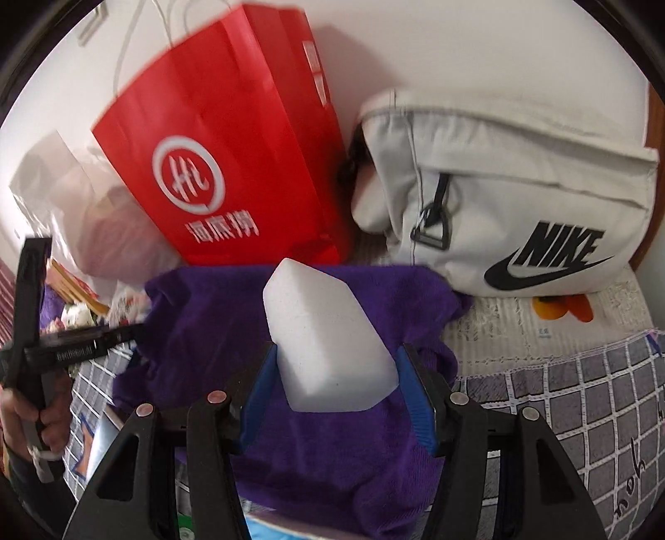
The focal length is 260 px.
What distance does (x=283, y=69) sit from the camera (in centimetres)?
13.1

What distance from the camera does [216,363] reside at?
9.41 inches

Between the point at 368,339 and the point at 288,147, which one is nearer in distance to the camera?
the point at 368,339

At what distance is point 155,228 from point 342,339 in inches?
13.56

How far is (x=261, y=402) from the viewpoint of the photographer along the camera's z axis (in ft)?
0.26

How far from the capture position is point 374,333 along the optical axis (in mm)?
125

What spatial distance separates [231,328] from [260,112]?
217 mm

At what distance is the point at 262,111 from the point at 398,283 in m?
0.17

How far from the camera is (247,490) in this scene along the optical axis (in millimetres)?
128

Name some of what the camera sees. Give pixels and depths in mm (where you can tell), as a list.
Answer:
- purple cloth [216, 324]: 271 mm
- grey checked blanket [582, 399]
- white foam block [322, 337]: 106 mm

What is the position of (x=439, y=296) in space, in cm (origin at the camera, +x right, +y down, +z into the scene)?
(8.0, 1.1, 19.0)

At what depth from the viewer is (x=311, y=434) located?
177 mm

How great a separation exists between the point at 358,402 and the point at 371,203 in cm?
17.0

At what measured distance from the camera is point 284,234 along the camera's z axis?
0.763 feet

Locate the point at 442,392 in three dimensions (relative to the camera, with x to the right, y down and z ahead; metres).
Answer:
(0.036, 0.037, 0.077)

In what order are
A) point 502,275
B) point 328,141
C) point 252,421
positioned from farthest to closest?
point 328,141 > point 502,275 > point 252,421

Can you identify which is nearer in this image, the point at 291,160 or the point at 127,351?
the point at 291,160

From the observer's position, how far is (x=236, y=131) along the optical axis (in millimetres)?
154
